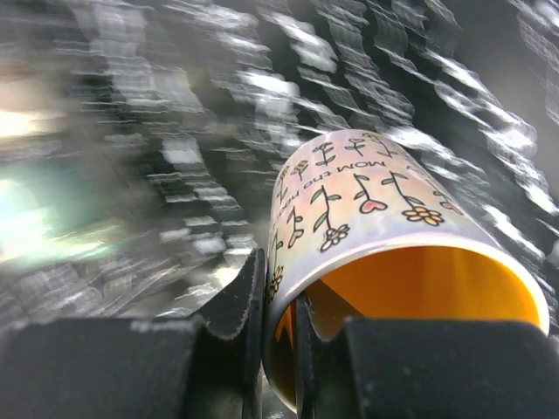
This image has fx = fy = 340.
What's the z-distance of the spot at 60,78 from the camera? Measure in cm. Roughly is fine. Approx. 42 centimeters
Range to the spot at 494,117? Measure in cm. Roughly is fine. Approx. 28 centimeters
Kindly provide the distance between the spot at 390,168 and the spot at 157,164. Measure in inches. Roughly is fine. Approx. 13 inches
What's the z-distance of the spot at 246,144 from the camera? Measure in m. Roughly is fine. Approx. 0.36 meters
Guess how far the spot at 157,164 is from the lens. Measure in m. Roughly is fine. Approx. 0.40 meters
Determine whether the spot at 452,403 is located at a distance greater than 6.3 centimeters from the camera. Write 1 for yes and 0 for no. 0
